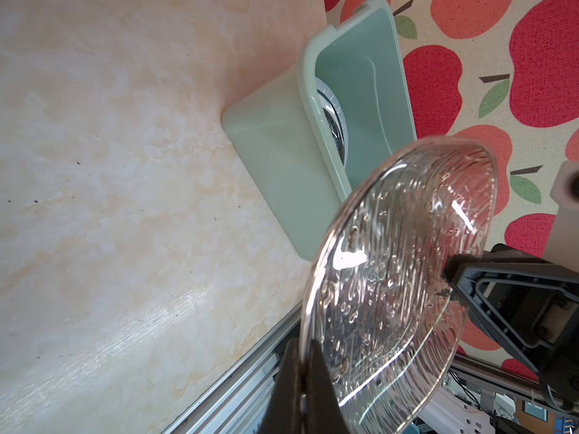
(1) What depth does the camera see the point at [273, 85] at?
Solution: Looks like 25.7 centimetres.
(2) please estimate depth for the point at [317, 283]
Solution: That's 8.6 centimetres.
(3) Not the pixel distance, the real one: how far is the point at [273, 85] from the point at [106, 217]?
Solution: About 22.5 centimetres, straight-line.
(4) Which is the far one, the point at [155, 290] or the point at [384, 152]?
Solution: Probably the point at [384, 152].
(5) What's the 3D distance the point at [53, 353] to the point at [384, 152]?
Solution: Close to 52.5 centimetres.
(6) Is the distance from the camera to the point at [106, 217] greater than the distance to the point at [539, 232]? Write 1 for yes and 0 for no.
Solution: 0
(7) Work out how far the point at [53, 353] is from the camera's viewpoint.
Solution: Maybe 25.3 centimetres.
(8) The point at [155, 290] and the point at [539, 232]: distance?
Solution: My estimate is 67.9 centimetres.
